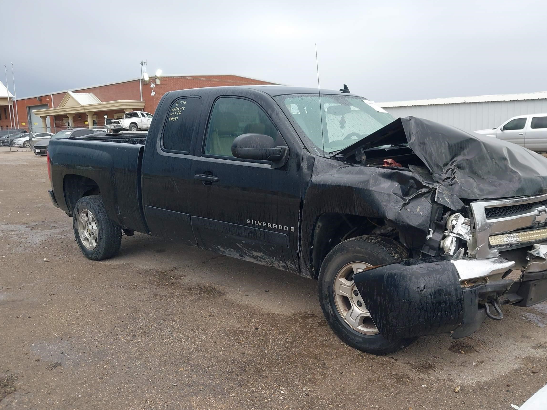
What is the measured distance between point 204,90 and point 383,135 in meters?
1.94

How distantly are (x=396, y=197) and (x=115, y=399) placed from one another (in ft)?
7.06

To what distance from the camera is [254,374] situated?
3.26 meters

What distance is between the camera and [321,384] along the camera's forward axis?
3.12 metres

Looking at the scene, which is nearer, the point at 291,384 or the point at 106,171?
the point at 291,384

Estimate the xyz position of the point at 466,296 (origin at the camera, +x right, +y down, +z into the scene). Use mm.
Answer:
(1129, 535, 2837)

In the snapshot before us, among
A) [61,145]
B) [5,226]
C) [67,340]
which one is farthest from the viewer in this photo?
[5,226]

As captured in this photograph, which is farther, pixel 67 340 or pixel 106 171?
pixel 106 171

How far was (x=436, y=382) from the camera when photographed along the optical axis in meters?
3.12

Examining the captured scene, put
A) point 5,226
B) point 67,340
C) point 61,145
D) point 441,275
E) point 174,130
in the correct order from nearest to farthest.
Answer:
point 441,275, point 67,340, point 174,130, point 61,145, point 5,226

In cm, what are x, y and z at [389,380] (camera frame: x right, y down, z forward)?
(75, 113, 314)

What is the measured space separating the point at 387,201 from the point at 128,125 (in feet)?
113

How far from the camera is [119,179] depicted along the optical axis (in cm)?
534

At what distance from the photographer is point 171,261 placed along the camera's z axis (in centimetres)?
596

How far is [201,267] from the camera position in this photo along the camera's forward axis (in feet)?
18.5

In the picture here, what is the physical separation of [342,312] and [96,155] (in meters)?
3.53

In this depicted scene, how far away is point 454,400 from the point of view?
292 centimetres

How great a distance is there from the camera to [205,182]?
4.39 meters

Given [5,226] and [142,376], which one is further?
[5,226]

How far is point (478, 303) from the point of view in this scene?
2.91m

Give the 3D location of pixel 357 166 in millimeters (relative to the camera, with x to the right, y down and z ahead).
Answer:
(608, -281, 3514)

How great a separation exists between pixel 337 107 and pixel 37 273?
3.82 metres

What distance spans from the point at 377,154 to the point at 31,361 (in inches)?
118
